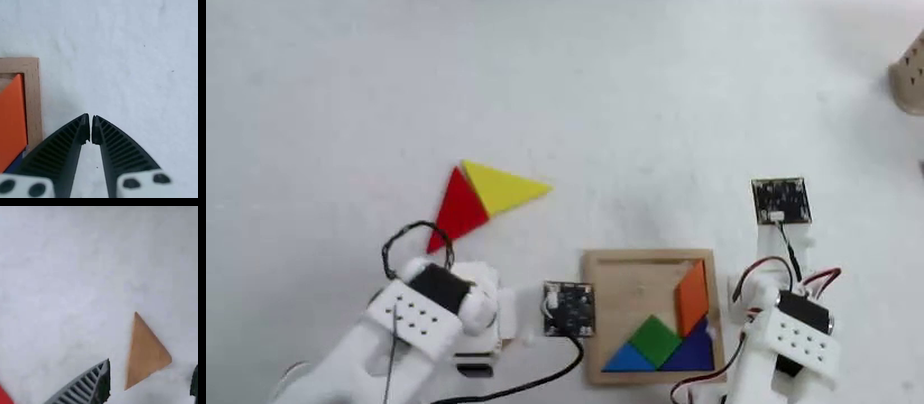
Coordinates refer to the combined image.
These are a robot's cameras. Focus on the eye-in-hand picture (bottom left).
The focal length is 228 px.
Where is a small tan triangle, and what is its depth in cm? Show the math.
Pixel: (145, 351)
Edge pixels: (129, 350), (171, 356)
Apparent span = √((171 - 129)² + (356 - 350)²) = 42 px
True span ≈ 2.4 cm
Distance from the camera = focal length × true span / apparent span = 228 × 2.4 / 42 = 13.0 cm
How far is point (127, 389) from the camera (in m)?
0.144
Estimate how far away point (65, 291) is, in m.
0.130
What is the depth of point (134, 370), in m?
0.139
